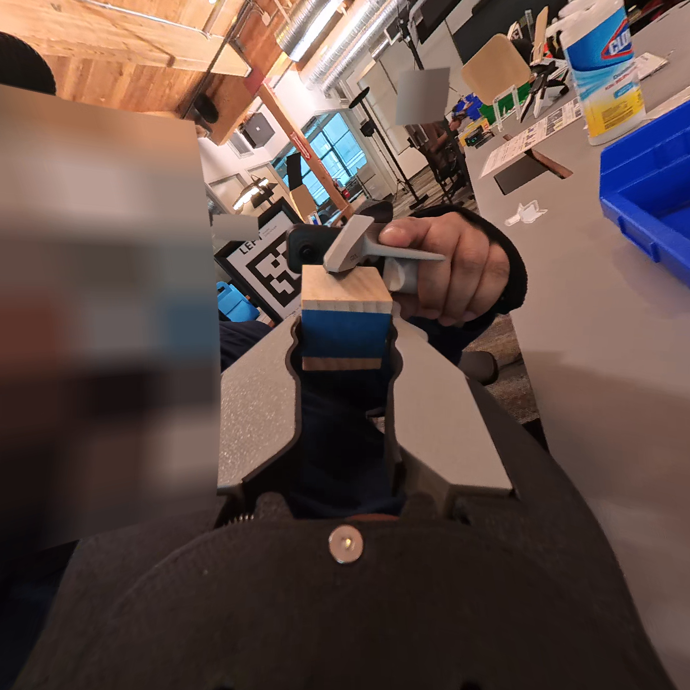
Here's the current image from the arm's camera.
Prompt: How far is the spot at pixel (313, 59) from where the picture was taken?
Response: Approximately 474.4 cm.

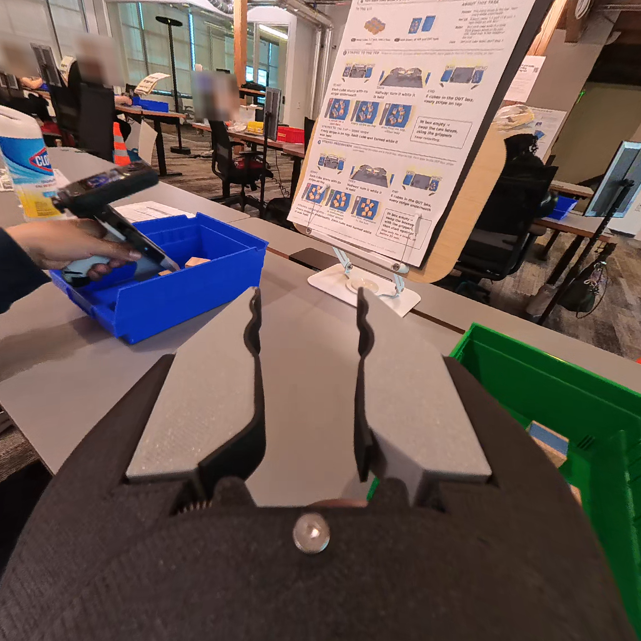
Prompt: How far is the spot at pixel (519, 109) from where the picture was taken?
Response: Approximately 171.7 cm.

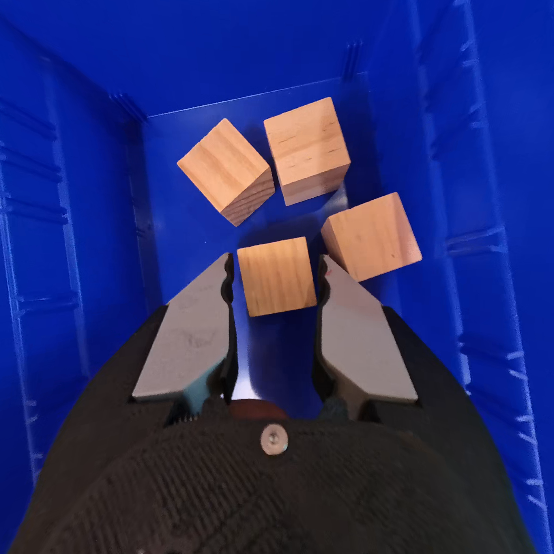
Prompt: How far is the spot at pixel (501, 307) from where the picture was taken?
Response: Approximately 8.9 cm.

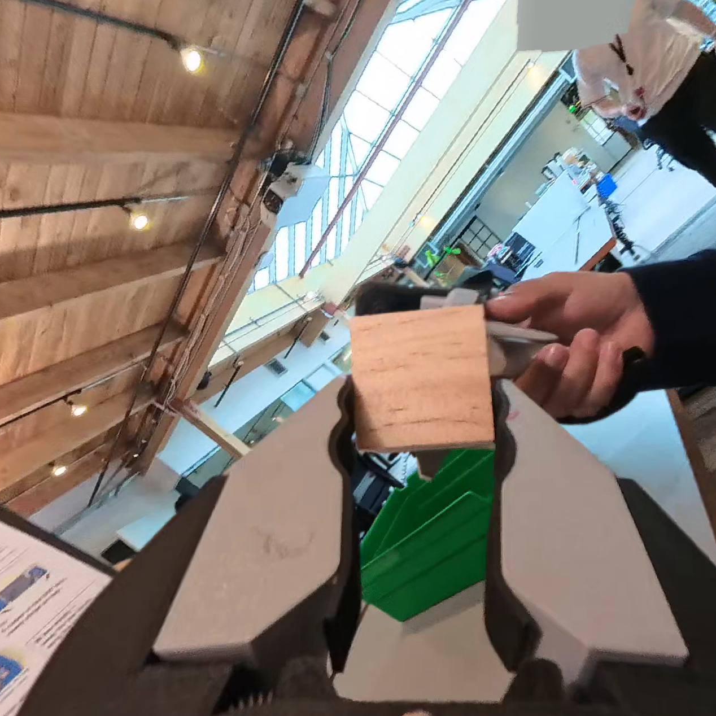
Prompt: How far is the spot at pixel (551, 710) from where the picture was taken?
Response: Approximately 4.4 cm.

